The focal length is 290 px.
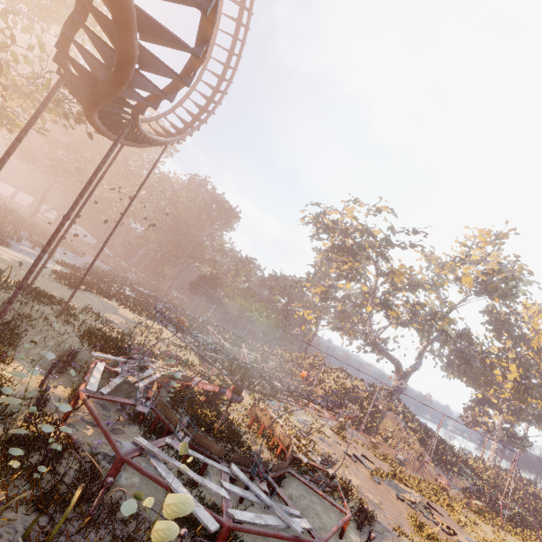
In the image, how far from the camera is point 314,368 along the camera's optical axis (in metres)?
43.8

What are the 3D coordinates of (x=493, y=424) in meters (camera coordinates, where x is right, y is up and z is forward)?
(40.65, -28.32, 52.96)

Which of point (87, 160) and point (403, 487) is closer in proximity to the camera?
point (403, 487)

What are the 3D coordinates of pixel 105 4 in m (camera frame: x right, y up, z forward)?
(-2.70, 4.33, 4.71)

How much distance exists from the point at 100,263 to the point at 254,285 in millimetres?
34731

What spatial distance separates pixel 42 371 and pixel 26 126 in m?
8.48

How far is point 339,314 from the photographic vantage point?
60.9 metres

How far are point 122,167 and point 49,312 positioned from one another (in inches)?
2176

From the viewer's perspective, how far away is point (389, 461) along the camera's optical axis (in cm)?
2630

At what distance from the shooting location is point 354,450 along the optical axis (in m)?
23.3

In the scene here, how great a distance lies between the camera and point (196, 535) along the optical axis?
696 cm

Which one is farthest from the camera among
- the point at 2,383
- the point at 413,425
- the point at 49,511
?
the point at 413,425

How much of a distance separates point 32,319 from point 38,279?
8825 mm

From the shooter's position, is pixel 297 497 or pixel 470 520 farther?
pixel 470 520

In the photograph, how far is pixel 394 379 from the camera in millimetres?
43409

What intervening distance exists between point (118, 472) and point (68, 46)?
1094 cm

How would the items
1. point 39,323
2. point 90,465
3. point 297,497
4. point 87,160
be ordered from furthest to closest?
1. point 87,160
2. point 39,323
3. point 297,497
4. point 90,465

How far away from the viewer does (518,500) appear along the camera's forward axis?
3790 cm

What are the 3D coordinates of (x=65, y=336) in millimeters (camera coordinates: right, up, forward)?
(-9956, -3220, 13622)

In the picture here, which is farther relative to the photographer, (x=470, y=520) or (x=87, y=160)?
(x=87, y=160)

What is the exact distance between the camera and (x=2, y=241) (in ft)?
81.7

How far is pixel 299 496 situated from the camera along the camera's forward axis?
11.5 metres

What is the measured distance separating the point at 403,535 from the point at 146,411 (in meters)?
12.7
